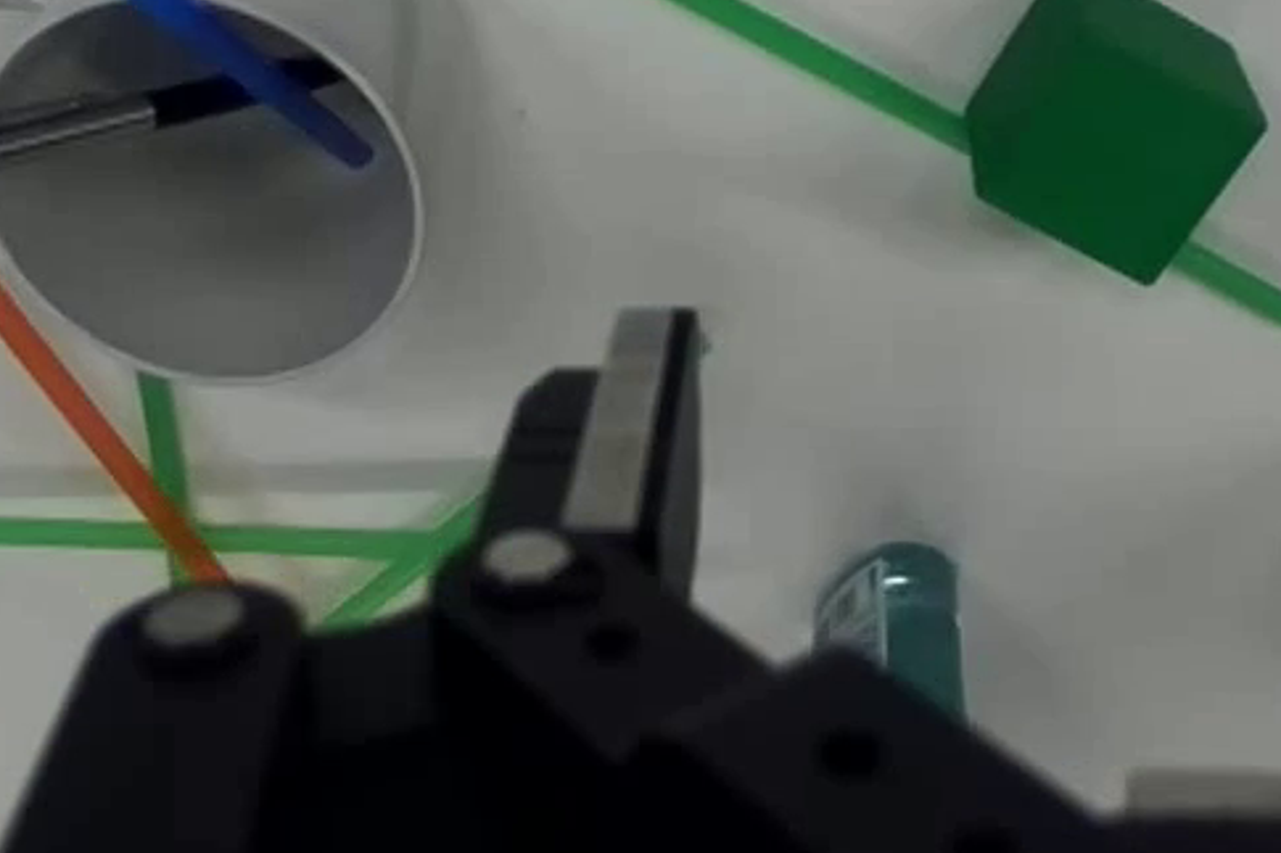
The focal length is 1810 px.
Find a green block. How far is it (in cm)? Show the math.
Position in the image: (1115, 112)
Endpoints: (996, 55), (1220, 190)
Apparent size = sqrt((1220 - 996)^2 + (190 - 55)^2) = 262 px
True size: about 6.3 cm
Depth = focal length * true size / apparent size = 1810 * 6.3 / 262 = 43.5 cm
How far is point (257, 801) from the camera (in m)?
0.093
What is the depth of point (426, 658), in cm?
11.6
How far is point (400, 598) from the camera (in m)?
0.528
